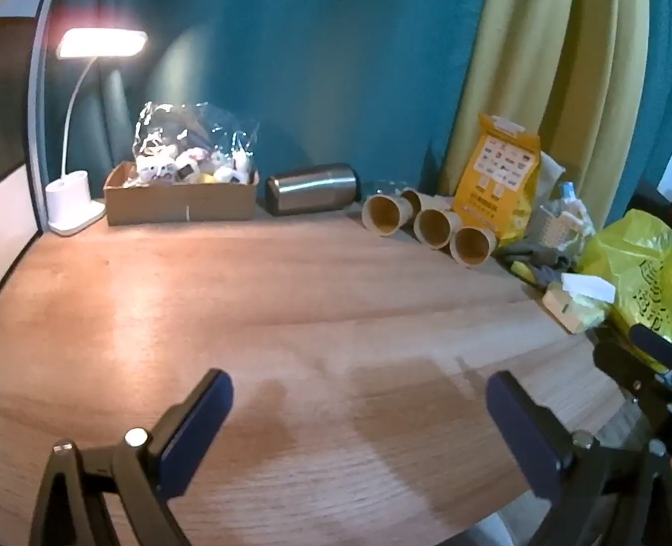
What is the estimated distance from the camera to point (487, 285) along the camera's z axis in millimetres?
459

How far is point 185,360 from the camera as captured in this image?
0.246 metres

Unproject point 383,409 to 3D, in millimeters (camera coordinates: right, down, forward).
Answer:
(41, 119, 247)

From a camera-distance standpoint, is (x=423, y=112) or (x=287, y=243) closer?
(x=287, y=243)

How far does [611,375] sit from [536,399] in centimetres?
19.2

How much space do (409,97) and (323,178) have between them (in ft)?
0.847

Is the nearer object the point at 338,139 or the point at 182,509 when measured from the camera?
the point at 182,509

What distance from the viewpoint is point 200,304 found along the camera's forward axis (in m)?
0.306

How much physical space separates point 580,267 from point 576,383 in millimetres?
268

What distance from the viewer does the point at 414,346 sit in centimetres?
31.8

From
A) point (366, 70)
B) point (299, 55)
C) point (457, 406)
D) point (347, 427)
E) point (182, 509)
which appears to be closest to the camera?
point (182, 509)

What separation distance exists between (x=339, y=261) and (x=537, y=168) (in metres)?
0.404

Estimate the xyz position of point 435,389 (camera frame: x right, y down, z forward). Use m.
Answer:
(0.096, 0.113, 0.272)

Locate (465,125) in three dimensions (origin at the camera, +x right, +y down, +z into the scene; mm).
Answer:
(288, -340, 596)

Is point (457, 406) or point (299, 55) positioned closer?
point (457, 406)

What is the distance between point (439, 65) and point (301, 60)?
0.938 feet

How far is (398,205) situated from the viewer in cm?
50.1

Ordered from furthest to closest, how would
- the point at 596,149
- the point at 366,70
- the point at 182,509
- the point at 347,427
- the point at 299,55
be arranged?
the point at 596,149 → the point at 366,70 → the point at 299,55 → the point at 347,427 → the point at 182,509

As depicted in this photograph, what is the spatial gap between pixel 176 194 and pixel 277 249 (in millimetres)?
181

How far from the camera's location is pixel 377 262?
1.478 ft

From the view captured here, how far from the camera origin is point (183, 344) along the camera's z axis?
259 mm

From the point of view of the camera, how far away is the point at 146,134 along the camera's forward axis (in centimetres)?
38.0

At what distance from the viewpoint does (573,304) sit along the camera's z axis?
37.4 cm
